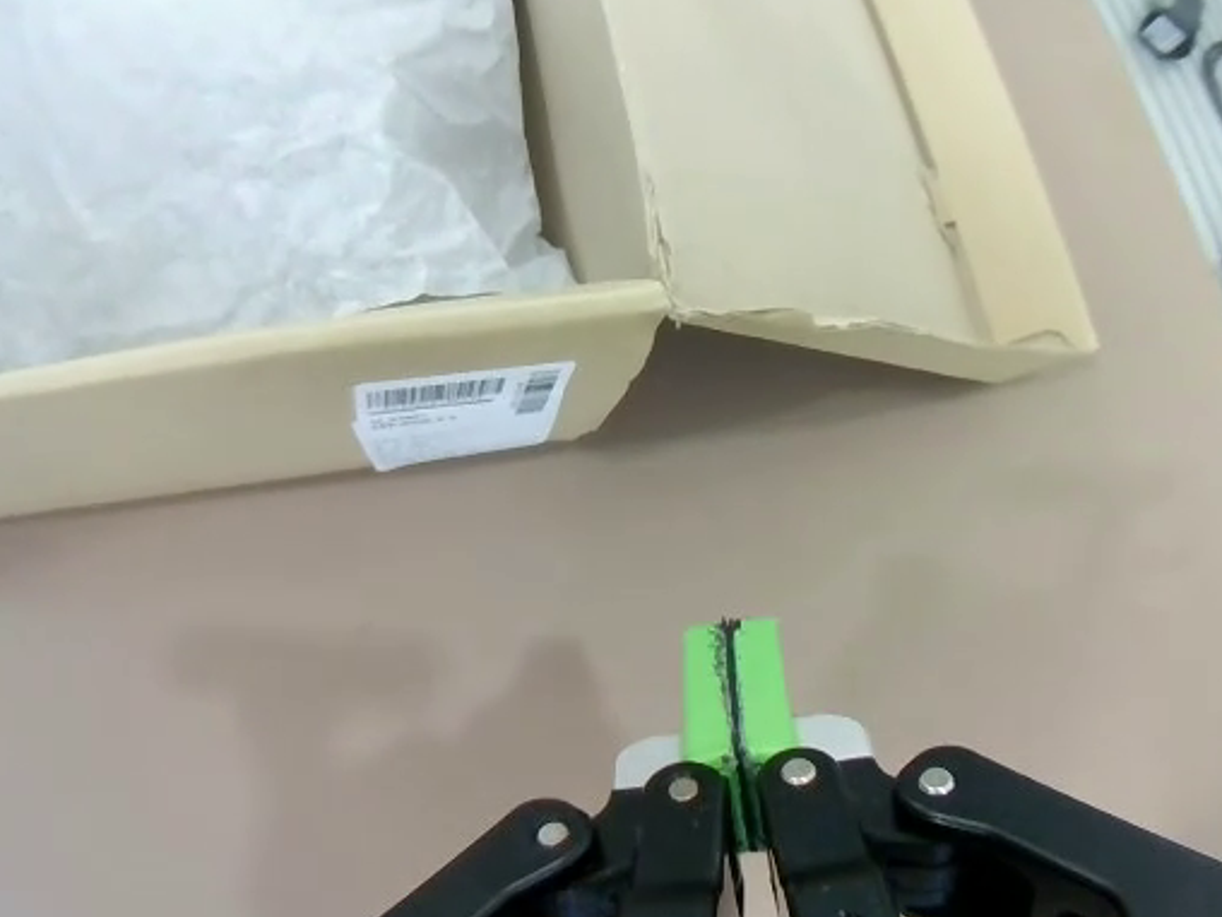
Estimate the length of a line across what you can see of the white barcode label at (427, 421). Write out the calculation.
Physical span ≈ 5.2 cm
Edges: (354, 429), (560, 407)
Span in the image = sqrt((560 - 354)^2 + (429 - 407)^2) = 207 px
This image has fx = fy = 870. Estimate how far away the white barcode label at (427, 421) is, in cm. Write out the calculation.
Distance = focal length * physical span / span in the image = 870 * 5.2 / 207 = 21.9 cm
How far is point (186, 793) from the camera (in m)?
0.221
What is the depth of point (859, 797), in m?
0.097
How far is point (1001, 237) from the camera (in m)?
0.347
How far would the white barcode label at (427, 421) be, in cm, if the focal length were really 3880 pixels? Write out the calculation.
Distance = focal length * physical span / span in the image = 3880 * 5.2 / 207 = 97.5 cm
